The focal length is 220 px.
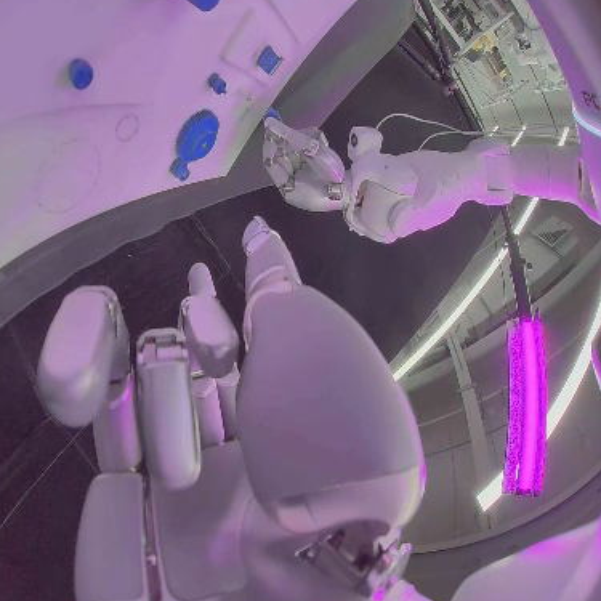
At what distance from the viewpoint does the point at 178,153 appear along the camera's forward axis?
0.679ft

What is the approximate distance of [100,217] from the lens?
173 mm

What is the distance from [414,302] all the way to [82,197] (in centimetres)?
137.2

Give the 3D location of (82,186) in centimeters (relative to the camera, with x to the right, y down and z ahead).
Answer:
(-19.1, -8.8, 11.9)

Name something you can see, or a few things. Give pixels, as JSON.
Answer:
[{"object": "board", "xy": [29, 119]}]

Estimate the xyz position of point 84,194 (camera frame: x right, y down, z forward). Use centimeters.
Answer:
(-19.8, -8.5, 12.6)

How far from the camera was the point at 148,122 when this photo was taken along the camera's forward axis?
144 millimetres

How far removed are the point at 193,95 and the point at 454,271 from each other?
148.3 cm

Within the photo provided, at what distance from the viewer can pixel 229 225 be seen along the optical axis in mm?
852

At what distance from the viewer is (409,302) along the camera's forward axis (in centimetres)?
118.3

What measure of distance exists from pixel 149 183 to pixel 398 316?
1.246 m

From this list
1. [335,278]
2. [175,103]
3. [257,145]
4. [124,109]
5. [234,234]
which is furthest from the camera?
[335,278]

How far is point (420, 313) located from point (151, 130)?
54.40 inches

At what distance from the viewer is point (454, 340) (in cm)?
229.6

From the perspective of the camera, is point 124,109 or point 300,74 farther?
point 300,74

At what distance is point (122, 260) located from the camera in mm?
534

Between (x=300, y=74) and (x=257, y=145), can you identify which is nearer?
(x=300, y=74)

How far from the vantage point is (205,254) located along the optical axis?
80.4cm
